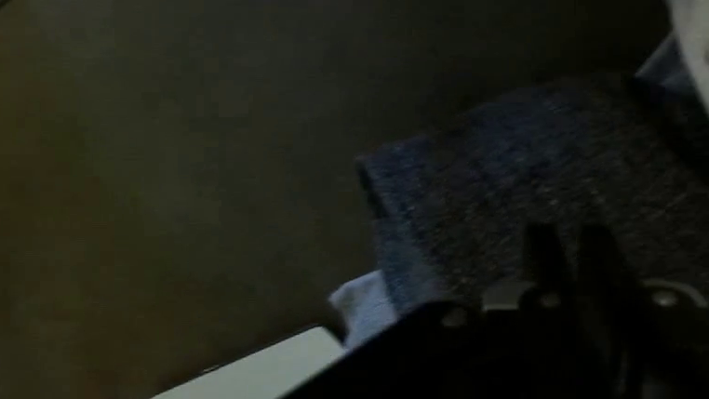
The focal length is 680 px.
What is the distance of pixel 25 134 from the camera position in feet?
1.629

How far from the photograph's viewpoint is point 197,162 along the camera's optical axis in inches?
17.52

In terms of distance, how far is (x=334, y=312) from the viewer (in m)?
0.448

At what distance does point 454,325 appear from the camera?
0.117 metres

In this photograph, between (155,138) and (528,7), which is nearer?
(528,7)

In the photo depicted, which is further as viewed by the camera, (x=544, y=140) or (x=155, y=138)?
(x=155, y=138)

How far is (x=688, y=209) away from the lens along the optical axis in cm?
26.1

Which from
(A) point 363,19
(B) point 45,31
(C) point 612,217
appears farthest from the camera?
(B) point 45,31

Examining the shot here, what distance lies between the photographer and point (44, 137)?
490 mm

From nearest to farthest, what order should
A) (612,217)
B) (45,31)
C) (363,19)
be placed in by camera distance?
(612,217) < (363,19) < (45,31)

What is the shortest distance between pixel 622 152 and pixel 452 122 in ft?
0.281

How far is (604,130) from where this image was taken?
282mm

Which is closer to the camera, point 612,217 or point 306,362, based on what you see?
point 612,217

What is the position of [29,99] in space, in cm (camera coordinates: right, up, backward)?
(-21.1, 6.6, -48.1)

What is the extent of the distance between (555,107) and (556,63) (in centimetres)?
4.2

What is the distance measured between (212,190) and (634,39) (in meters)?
0.270

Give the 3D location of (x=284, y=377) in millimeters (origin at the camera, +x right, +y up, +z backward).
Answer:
(-47, -124, -487)

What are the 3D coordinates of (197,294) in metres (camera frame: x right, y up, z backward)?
(-0.107, -0.066, -0.497)

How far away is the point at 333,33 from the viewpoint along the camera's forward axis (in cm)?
37.4

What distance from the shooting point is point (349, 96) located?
1.258 feet

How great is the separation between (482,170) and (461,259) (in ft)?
0.135

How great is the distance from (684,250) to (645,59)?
10.9 centimetres

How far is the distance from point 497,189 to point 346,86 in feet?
0.419
